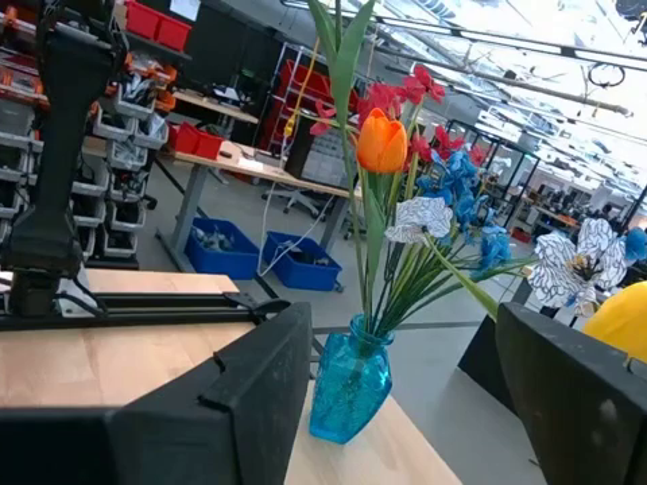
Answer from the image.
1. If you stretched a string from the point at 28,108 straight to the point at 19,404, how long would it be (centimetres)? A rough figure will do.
approx. 183 centimetres
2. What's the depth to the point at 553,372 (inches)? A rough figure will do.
approx. 3 inches
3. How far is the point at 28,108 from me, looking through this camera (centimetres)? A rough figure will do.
approx. 195 centimetres
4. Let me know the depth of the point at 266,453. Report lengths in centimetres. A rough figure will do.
approx. 7 centimetres
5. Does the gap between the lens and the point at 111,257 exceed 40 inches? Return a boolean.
true
